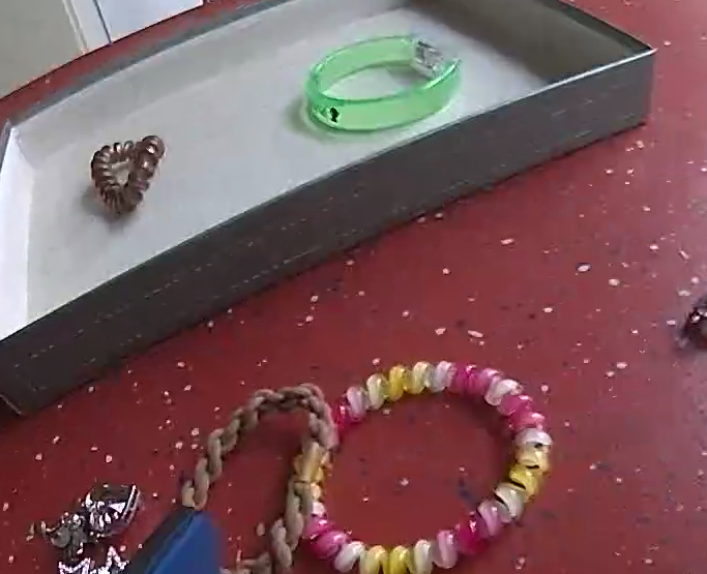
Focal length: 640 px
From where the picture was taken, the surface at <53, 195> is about 35 cm away.
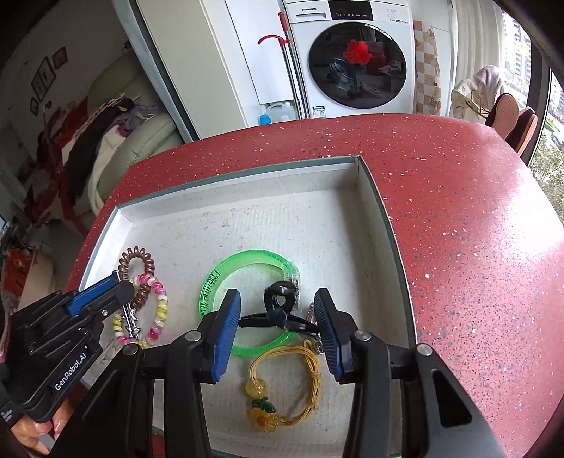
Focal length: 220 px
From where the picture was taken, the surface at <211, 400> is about 11 cm away.
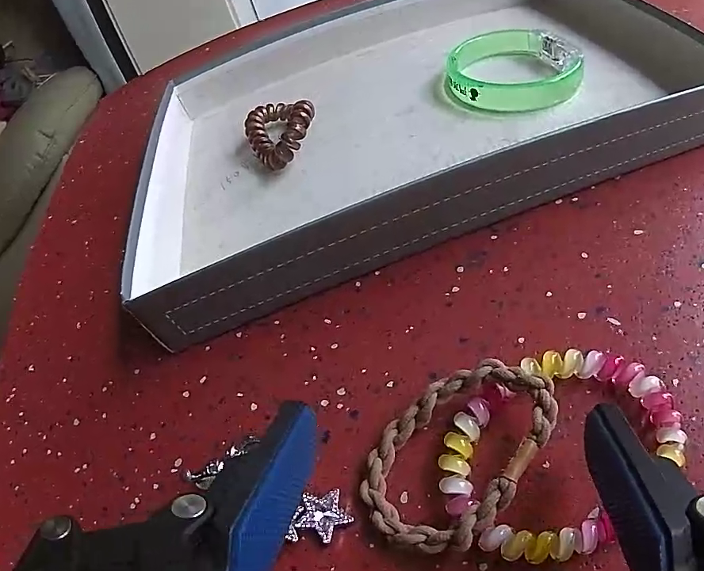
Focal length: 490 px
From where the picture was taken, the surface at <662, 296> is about 14 cm away.
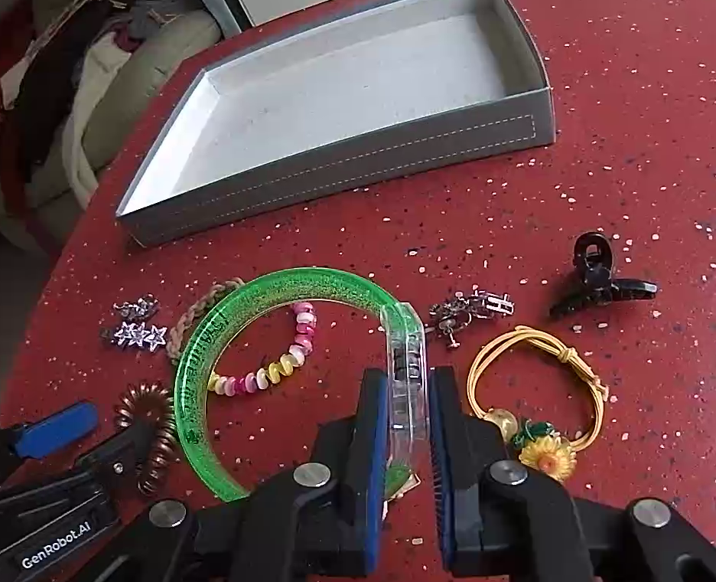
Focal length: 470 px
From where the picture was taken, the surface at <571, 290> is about 18 cm away.
